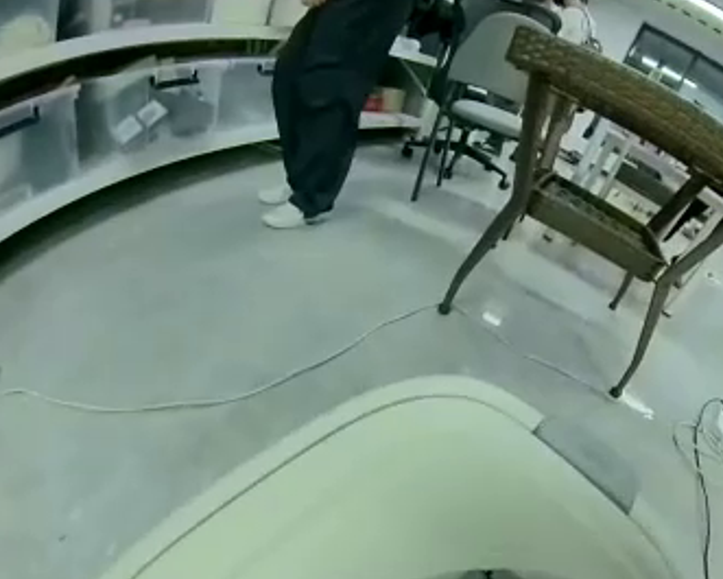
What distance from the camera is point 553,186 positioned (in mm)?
901

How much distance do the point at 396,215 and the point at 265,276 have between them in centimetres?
61.1

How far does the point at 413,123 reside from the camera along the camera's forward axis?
2.279m

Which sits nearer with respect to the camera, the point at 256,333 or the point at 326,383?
the point at 326,383

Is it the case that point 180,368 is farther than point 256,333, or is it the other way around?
point 256,333

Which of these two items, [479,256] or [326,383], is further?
[479,256]

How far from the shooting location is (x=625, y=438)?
1.840 ft

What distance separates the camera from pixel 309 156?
1033mm

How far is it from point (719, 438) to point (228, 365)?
1.359 m

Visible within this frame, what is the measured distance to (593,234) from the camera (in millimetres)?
649

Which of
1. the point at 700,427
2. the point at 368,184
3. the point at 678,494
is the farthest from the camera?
the point at 368,184

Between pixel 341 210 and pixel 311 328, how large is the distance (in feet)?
2.115

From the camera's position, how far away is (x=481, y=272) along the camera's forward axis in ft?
3.528

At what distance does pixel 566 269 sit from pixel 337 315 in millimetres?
974

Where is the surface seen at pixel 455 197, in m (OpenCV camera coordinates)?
(0.429, -0.460, 1.622)

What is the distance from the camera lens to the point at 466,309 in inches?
35.44

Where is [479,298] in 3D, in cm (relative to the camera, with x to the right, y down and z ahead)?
(34.1, 1.4, 95.2)

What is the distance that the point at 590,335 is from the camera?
87.8 cm

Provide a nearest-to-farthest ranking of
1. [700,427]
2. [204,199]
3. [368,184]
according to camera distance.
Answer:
[700,427]
[204,199]
[368,184]

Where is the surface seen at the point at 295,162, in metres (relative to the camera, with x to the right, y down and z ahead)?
(-0.202, -0.379, 1.068)

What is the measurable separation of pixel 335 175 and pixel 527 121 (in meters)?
0.604

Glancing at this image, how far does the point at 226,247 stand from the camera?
1.032m

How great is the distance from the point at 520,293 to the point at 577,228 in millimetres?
378
